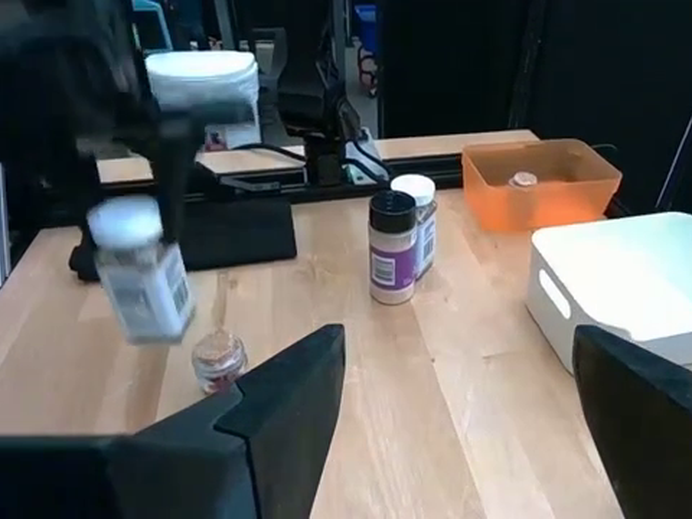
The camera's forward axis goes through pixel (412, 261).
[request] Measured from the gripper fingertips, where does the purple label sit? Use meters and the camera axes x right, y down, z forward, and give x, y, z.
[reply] (-0.035, -0.016, 0.347)
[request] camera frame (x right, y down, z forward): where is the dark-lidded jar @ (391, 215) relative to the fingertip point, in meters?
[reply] (-0.033, -0.060, 0.316)
